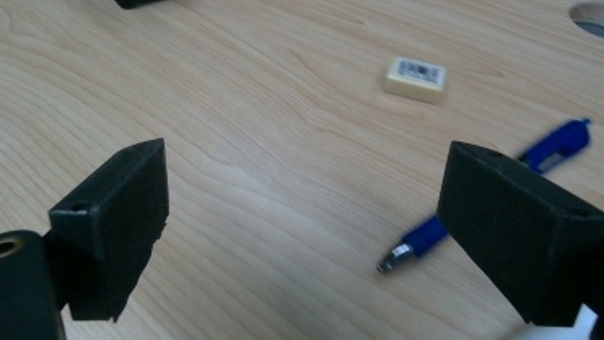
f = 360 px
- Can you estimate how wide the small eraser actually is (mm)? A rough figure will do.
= 31
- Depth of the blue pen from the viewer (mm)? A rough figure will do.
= 179
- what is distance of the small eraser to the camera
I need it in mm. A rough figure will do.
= 206
